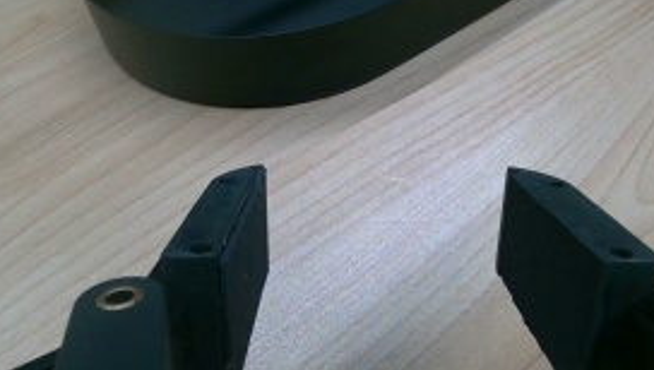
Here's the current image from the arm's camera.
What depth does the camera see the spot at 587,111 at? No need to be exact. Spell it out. Eighteen centimetres.
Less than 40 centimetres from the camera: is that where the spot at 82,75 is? Yes.
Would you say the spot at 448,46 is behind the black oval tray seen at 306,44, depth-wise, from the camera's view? Yes.
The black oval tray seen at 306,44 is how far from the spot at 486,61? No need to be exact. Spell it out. Seven centimetres.
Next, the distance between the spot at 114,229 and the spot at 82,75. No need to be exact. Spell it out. Eight centimetres.
